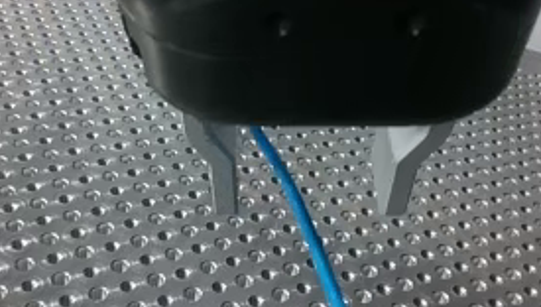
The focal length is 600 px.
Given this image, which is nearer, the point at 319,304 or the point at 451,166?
the point at 319,304

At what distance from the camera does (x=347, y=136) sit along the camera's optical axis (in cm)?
44.4

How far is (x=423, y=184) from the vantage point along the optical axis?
417mm

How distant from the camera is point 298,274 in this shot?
0.320m

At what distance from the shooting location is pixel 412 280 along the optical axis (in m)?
0.333

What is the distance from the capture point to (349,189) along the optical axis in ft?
1.280

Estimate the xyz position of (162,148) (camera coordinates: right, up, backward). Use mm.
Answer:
(-70, 3, -388)

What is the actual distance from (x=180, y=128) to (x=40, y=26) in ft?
0.576

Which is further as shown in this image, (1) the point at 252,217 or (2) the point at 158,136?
(2) the point at 158,136

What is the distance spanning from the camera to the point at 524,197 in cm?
42.2

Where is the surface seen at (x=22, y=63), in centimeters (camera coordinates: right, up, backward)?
(-18.2, 6.6, -44.0)

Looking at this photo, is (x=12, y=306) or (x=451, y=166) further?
(x=451, y=166)

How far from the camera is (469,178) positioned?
0.429 m

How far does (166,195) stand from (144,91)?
11.8 cm

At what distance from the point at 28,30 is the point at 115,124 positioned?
14.6cm

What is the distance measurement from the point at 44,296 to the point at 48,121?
14.7 centimetres

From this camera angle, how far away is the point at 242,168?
389 millimetres
